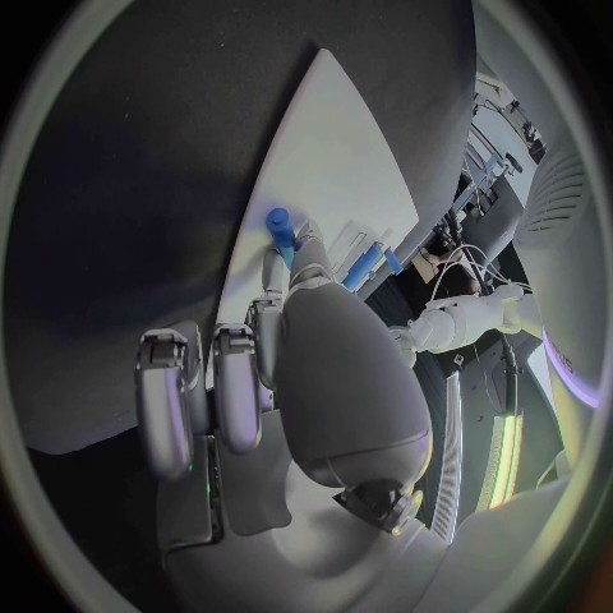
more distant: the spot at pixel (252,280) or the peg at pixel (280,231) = spot at pixel (252,280)
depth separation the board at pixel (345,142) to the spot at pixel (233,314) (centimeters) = 7
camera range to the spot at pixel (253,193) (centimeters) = 9
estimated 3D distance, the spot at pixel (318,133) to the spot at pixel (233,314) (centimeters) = 14
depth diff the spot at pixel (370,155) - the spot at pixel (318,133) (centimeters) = 3
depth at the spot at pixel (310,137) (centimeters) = 8
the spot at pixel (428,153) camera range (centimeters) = 15
